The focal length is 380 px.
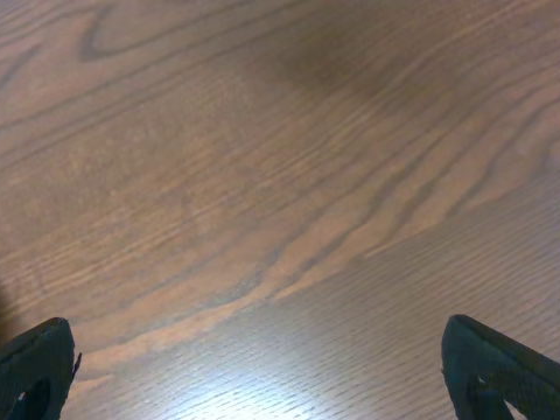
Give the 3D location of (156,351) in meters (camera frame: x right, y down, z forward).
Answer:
(-0.096, 0.111, 0.289)

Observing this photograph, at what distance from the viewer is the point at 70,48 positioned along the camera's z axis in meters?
0.314

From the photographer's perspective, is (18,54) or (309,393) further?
(18,54)

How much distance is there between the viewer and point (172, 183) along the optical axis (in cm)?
30.0

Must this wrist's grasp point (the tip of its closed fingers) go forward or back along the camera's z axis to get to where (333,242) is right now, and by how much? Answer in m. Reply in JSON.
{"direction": "forward", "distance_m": 0.194}

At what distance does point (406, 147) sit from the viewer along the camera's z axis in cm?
29.2

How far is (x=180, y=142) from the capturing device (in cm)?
30.2

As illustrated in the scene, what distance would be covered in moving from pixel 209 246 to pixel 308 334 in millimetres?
100

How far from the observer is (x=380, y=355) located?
0.280 meters

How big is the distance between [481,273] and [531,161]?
89 millimetres

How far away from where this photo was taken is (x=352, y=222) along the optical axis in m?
0.289

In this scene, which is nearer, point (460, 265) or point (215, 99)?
point (460, 265)

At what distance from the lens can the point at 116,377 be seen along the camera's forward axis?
0.949 feet

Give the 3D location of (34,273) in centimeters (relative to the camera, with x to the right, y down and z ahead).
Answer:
(-20.5, 5.3, 30.0)

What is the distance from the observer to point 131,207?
0.300 metres

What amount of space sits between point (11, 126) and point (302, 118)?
0.829ft

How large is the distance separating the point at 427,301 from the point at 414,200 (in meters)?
0.074

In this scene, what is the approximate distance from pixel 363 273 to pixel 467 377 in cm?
20.1

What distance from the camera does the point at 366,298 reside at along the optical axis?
284 millimetres

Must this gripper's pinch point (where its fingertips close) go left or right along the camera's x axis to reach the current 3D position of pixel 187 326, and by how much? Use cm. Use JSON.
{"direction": "left", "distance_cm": 6.5}

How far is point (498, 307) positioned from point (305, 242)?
0.144 metres

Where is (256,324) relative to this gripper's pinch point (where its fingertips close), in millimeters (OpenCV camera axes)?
(-11, 53, 192)

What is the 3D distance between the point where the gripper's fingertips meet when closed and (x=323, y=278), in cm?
19.7

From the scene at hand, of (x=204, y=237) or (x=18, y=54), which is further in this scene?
(x=18, y=54)

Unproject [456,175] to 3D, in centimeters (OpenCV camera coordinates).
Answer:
(13.0, -2.5, 28.8)
